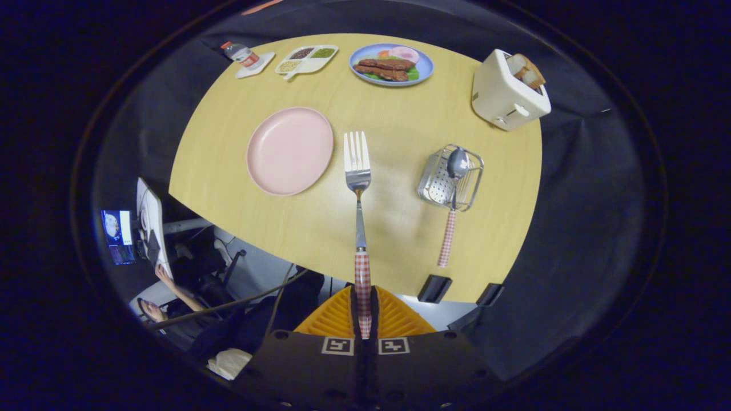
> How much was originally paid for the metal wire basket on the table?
The price paid for the basket cannot be determined from the photo.
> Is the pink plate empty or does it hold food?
It is empty.
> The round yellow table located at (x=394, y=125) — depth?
roughly 0.344 metres
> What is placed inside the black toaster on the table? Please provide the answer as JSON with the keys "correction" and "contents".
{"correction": "The toaster is white, not black.", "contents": "bread"}
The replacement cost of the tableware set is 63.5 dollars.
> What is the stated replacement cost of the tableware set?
63.5 dollars
